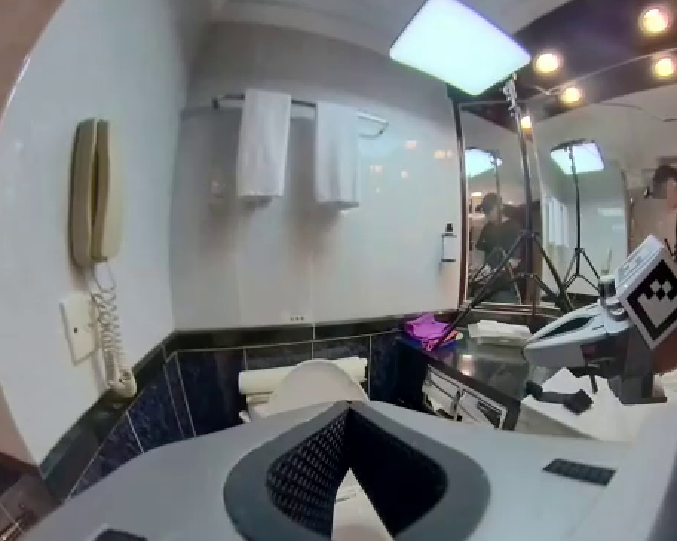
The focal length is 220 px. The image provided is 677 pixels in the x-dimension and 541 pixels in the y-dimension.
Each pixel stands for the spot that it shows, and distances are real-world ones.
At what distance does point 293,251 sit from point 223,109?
0.55m

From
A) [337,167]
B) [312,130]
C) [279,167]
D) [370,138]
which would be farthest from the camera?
[370,138]

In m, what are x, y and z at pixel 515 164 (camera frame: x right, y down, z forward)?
(1.024, -0.641, 1.047)

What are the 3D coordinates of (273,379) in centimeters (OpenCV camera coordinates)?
(-20.7, 34.4, 65.0)

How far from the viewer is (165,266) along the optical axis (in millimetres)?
578

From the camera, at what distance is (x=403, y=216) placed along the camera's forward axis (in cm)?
86.5

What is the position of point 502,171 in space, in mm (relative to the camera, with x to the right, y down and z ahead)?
(945, -593, 1085)

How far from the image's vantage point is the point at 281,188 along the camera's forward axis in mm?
619

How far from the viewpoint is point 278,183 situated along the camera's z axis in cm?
61.3

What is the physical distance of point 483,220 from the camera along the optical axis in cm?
103.9

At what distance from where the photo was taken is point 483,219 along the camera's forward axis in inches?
40.91

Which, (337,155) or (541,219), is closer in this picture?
(337,155)

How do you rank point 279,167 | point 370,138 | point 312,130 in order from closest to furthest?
1. point 279,167
2. point 312,130
3. point 370,138

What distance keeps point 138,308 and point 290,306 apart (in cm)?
43.8

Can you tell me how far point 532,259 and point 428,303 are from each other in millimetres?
448

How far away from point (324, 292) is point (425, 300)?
0.45 m

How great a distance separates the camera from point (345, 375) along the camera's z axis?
59.3 centimetres

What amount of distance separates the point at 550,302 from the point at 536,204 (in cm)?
47.3

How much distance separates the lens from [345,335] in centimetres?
80.0

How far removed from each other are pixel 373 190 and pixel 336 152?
21.3 centimetres

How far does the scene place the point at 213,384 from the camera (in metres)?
0.65

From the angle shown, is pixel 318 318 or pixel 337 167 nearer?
pixel 337 167
